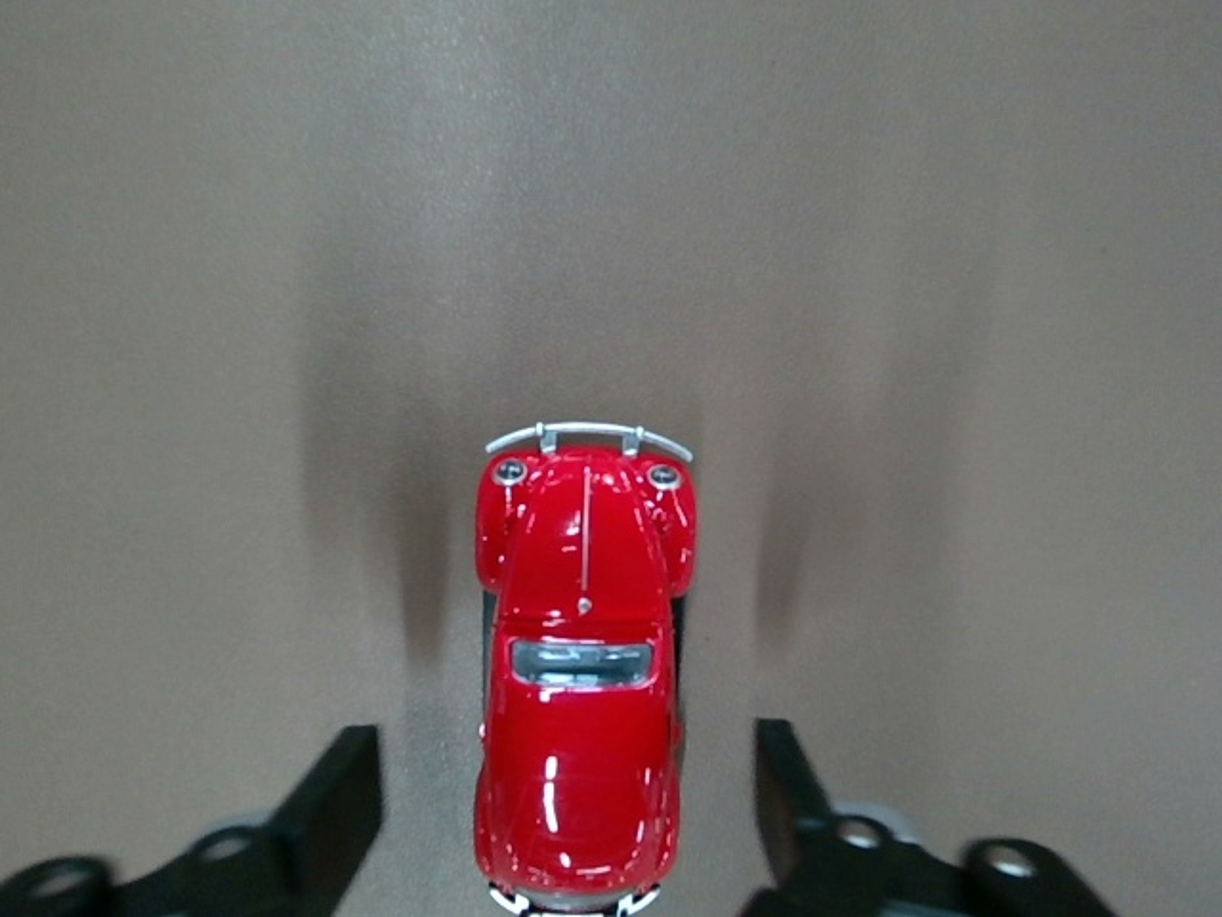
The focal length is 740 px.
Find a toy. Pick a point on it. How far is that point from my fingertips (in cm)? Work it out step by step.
Where the fingertips would meet: pixel (570, 746), depth ≈ 16.4 cm
Toy: pixel (583, 526), depth ≈ 14.1 cm
Ahead = object depth − fingertip depth = 14.1 − 16.4 = -2.3 cm
Right of the fingertips ≈ 0.4 cm
Down from the fingertips ≈ -5.1 cm
Distance = √(ahead² + right² + down²) = √((-2.3)² + 0.4² + (-5.1)²) = 5.6 cm
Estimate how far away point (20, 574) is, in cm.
16.1
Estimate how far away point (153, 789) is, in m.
0.171
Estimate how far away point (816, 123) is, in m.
0.153
